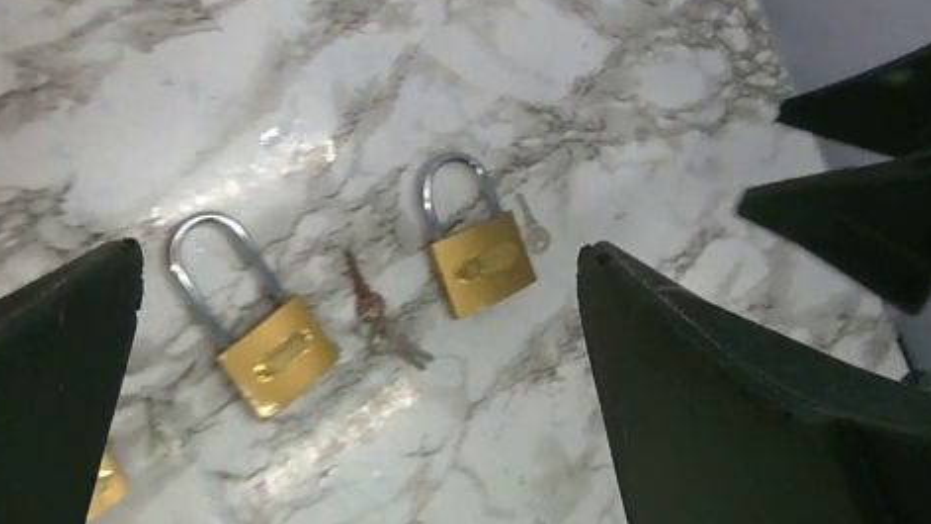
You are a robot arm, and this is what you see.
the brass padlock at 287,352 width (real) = 4.7 centimetres
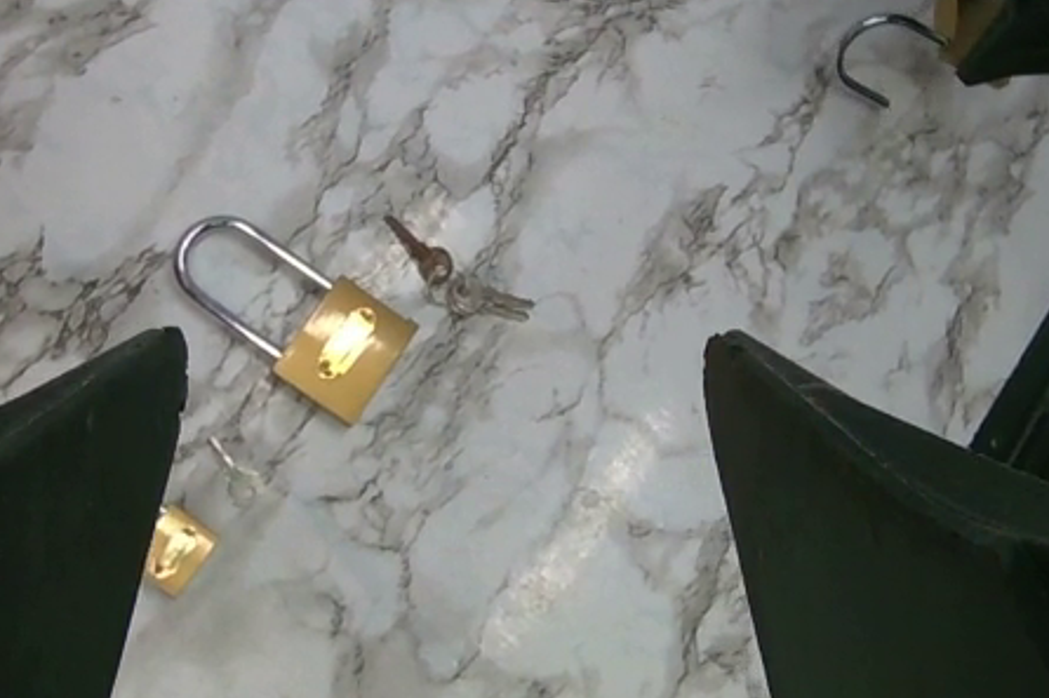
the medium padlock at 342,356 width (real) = 4.8 centimetres
